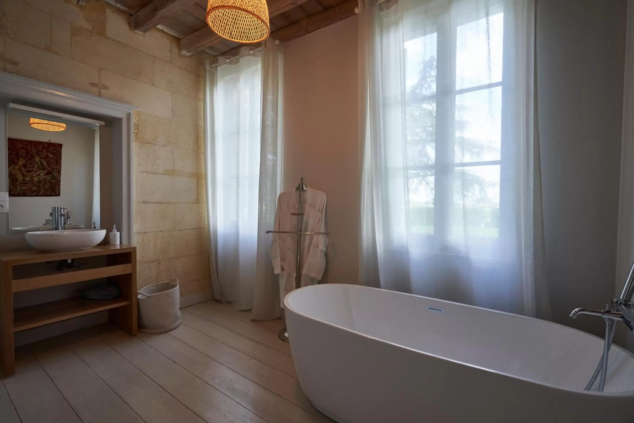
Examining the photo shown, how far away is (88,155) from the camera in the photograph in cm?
257

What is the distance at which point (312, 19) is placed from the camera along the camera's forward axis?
2.65m

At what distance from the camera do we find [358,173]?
230cm

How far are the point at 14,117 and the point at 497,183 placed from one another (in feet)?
10.9

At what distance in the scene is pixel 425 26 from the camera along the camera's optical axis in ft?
6.58

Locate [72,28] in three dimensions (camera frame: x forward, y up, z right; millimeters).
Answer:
(2377, 1446, -1930)

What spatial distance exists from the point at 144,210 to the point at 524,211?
3.03 meters

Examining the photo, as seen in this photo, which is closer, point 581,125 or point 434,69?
point 581,125

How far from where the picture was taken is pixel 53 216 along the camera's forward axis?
237 cm

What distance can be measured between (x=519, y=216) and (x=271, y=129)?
2.03 m

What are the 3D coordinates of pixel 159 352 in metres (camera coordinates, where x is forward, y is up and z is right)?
(2.19, -1.02, -1.15)

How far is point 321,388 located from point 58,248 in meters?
2.00

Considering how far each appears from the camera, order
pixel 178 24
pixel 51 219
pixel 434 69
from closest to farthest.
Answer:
pixel 434 69 < pixel 51 219 < pixel 178 24

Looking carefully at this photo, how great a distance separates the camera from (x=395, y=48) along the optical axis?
6.91 feet

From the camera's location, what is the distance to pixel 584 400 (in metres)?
0.91

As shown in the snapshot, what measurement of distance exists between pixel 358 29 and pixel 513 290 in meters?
2.17

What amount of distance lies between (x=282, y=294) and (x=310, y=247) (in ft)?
1.62

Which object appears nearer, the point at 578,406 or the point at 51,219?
the point at 578,406

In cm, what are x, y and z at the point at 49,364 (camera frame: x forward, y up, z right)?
(200, -101, -178)

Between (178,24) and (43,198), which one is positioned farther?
(178,24)

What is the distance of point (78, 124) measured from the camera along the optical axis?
8.21ft

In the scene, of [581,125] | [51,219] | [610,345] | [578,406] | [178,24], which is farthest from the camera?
[178,24]

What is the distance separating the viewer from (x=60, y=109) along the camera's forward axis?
7.85 feet
